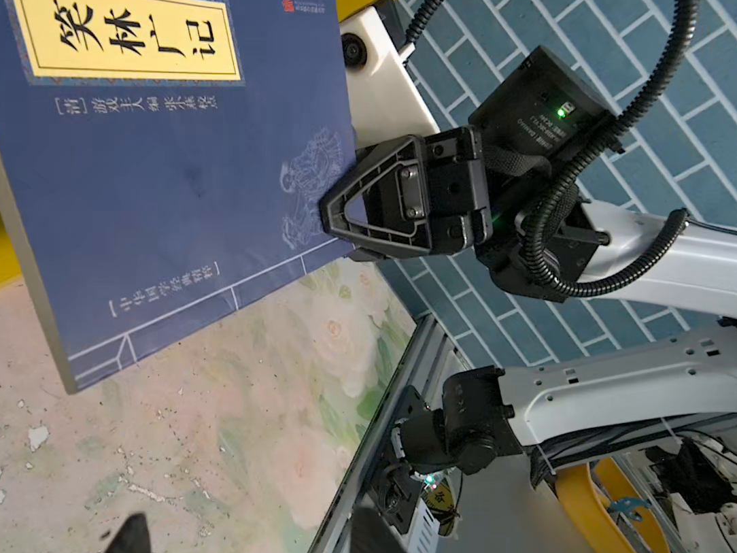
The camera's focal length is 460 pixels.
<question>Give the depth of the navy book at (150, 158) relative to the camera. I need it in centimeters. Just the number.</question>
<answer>14.5</answer>
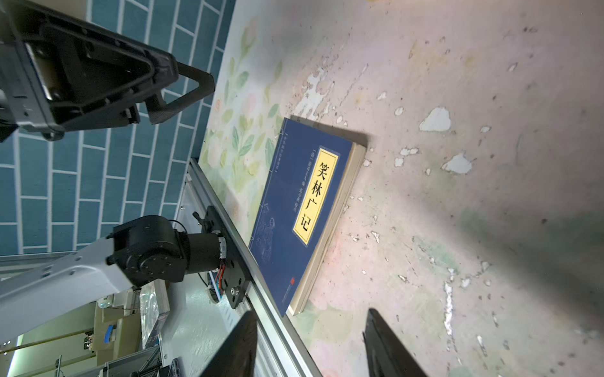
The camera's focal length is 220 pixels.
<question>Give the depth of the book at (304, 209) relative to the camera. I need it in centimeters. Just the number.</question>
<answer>23.9</answer>
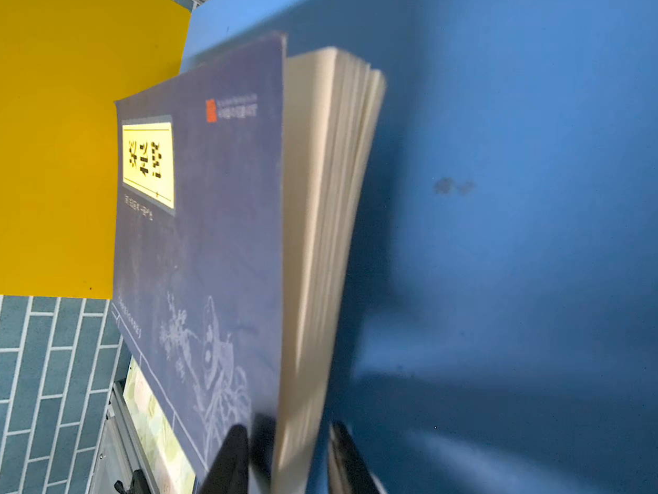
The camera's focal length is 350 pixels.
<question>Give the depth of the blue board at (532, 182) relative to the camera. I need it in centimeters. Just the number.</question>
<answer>8.1</answer>
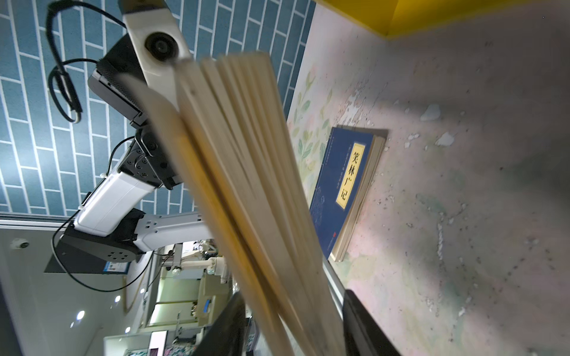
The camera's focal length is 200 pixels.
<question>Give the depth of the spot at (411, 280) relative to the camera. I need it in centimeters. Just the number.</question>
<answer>21.3</answer>
